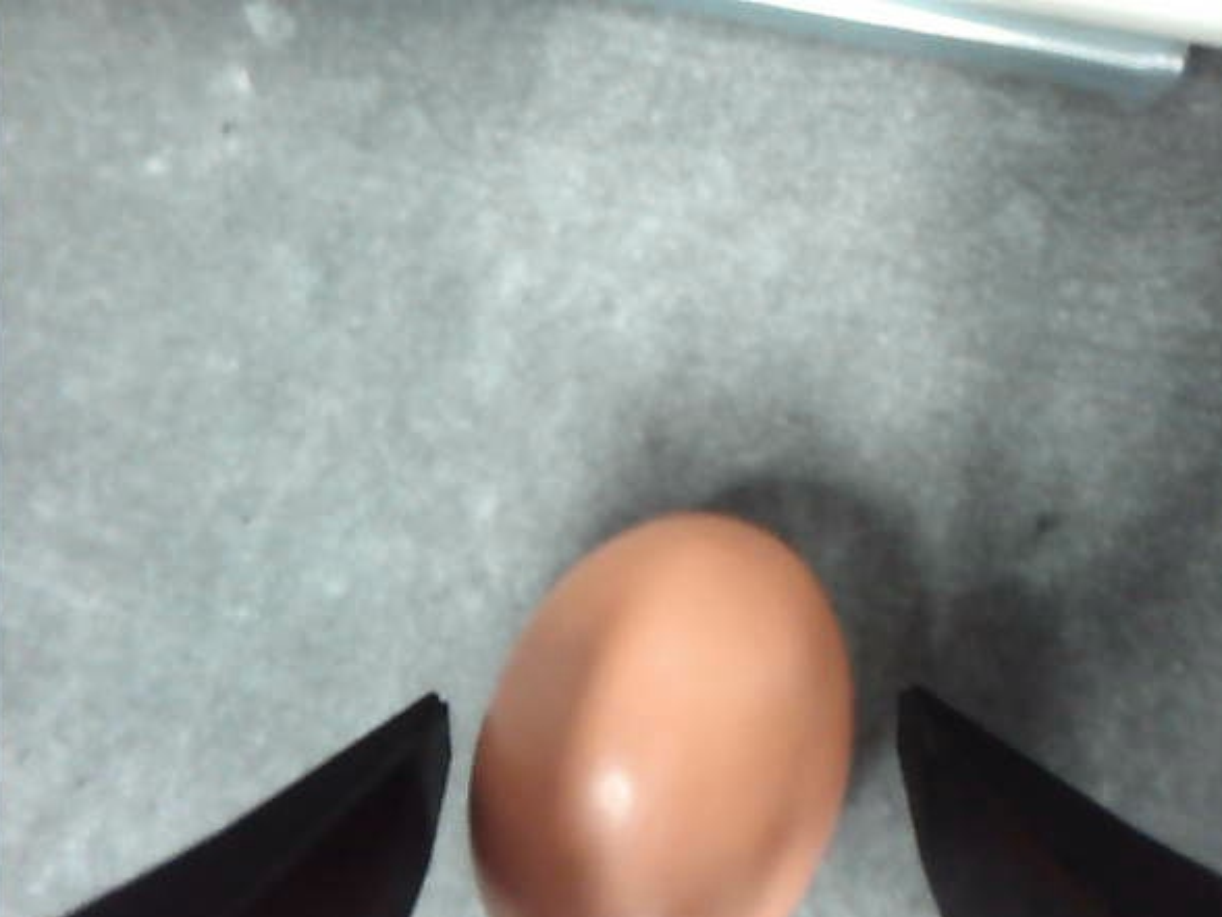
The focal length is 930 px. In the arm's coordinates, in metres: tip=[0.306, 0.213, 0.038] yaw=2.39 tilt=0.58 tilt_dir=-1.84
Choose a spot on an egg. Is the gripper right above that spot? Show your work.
Egg: at (666, 747)
Going straight down, the gripper lands at: (678, 721)
Gap right in the image ≈ 0.005 m
Gap up in the image ≈ 0.001 m
Image right, in the arm's axes = (cos(yaw), sin(yaw)) = (cos(2.39), sin(2.39)) = (-0.731, 0.683)
Image up, in the arm's axes = (-sin(yaw), cos(yaw)) = (-0.683, -0.731)
Move = gap right · image right + gap up · image up = 0.005 · (-0.731, 0.683) + 0.001 · (-0.683, -0.731) = (-0.004, 0.003) m
New position = tip + move = (0.306, 0.213) + (-0.004, 0.003) = (0.302, 0.216) m
Length of the move = √((-0.004)² + 0.003²) = 0.005 m
Lined up (within 0.02 m)? 0.005 < 0.02, so yes
